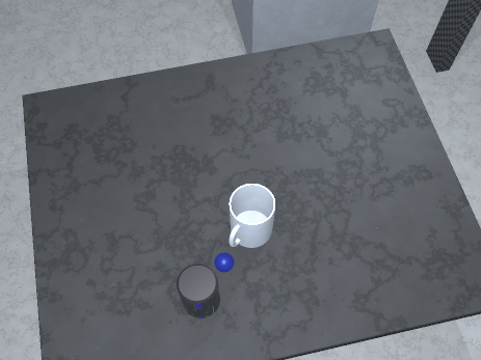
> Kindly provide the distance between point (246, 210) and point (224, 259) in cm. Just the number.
13.5
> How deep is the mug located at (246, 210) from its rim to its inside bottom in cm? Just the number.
11.2
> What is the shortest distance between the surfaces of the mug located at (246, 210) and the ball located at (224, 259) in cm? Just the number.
1.5
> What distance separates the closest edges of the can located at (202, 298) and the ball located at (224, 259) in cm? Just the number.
2.8
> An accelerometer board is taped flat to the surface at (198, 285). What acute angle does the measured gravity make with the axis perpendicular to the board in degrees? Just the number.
0
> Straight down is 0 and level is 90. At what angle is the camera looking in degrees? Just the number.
29
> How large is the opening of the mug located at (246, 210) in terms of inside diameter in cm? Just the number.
8.1
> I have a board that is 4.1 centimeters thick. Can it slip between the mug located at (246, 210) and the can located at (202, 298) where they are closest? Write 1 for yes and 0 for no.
1
